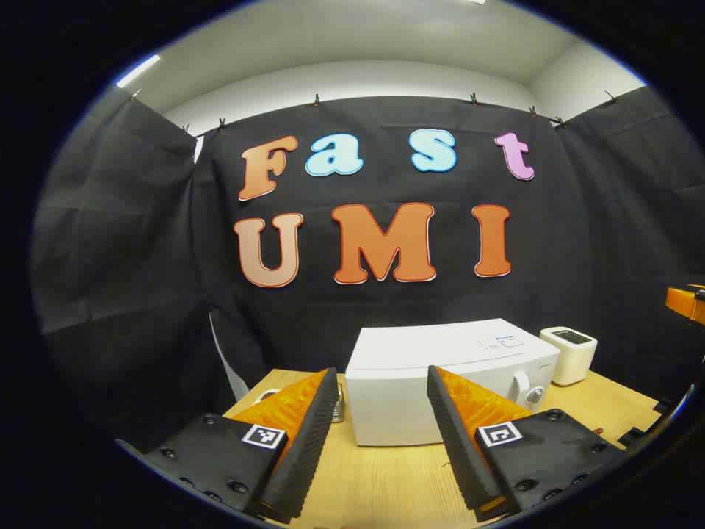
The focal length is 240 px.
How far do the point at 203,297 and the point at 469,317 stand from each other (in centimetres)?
113.3

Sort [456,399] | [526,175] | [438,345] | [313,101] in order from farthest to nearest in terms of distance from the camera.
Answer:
[313,101]
[526,175]
[438,345]
[456,399]

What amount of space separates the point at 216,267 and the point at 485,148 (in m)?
1.346

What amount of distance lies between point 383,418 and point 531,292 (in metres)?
0.801

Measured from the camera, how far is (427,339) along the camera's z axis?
18.63 inches

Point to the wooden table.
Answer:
(385,478)

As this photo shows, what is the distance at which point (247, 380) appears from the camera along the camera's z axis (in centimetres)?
94.1

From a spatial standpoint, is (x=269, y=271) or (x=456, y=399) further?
(x=269, y=271)

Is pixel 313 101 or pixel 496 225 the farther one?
pixel 313 101

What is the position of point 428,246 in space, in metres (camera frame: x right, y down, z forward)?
(0.269, -0.074, 0.800)

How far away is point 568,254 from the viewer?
71.1 cm

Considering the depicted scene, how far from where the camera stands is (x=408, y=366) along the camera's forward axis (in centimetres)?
34.6

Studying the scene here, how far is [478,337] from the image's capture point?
43.5 centimetres

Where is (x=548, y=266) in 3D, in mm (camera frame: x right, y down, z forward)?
(815, 3, 729)

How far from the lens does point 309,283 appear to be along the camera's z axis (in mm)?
851

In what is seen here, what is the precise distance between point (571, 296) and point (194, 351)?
1.695m

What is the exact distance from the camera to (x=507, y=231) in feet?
2.522

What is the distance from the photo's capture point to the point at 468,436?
0.199 feet
